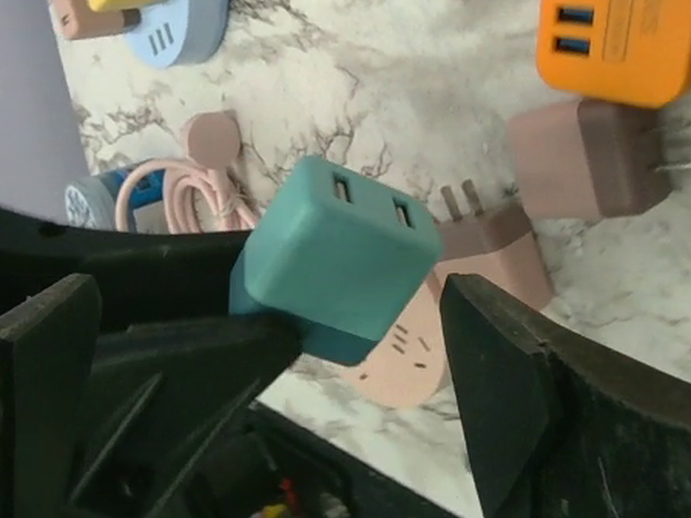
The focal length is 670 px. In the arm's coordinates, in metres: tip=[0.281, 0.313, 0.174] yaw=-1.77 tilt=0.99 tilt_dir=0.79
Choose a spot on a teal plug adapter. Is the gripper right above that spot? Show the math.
Teal plug adapter: at (340, 255)
Going straight down, the gripper lands at: (335, 262)
Gap right in the picture: about 0.002 m
Gap up in the picture: about 0.002 m
Picture right, in the arm's axes = (cos(yaw), sin(yaw)) = (cos(-1.77), sin(-1.77)) = (-0.198, -0.980)
Picture up, in the arm's axes = (-sin(yaw), cos(yaw)) = (0.980, -0.198)
Move = gap right * picture right + gap up * picture up = 0.002 * (-0.198, -0.980) + 0.002 * (0.980, -0.198) = (0.002, -0.002) m
New position = tip + move = (0.281, 0.313) + (0.002, -0.002) = (0.283, 0.311) m
Length of the move = sqrt(0.002^2 + (-0.002)^2) = 0.003 m
Lined up (within 0.02 m)? 0.003 < 0.02, so yes
